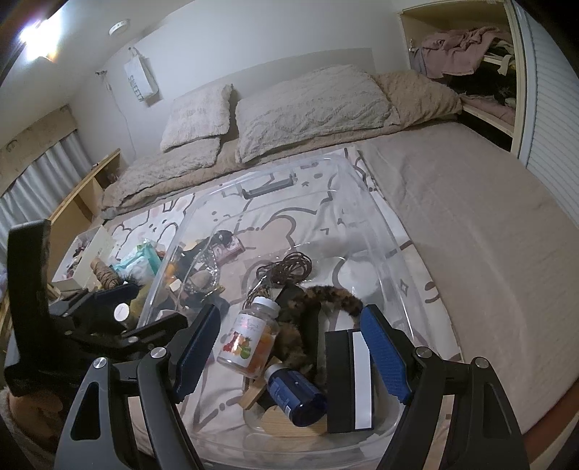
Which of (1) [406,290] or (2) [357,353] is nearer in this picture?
(2) [357,353]

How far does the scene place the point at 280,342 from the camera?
0.982 ft

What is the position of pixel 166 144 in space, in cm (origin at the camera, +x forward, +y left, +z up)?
(91.6, 63.6, 53.1)

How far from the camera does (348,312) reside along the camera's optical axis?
0.341 meters

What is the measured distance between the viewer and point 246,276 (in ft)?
1.587

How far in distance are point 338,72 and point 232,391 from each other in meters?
1.193

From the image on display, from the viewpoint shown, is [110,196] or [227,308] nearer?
[227,308]

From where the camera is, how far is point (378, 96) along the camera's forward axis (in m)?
0.701

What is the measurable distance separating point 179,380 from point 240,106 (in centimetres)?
118.3

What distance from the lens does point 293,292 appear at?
38.2 centimetres

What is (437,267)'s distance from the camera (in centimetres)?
34.4

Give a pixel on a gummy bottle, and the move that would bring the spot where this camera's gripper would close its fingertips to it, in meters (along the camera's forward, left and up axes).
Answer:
[250, 338], offset (0.147, 0.056, -0.083)

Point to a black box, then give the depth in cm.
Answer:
[347, 380], 19.0 cm

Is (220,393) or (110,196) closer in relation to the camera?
(220,393)

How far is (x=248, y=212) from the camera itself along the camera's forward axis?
0.646 metres

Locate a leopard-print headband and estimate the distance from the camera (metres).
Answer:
(326,297), 0.356 metres

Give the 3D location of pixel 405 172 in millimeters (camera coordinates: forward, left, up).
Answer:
(554, -325, 218)

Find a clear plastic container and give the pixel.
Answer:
(366,203)

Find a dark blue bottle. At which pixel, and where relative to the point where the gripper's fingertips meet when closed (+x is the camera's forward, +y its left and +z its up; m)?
(295,398), offset (0.078, -0.003, -0.129)

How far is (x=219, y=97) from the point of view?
0.886 m

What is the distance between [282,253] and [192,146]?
2.625 ft

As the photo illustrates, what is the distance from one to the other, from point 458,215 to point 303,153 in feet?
1.992
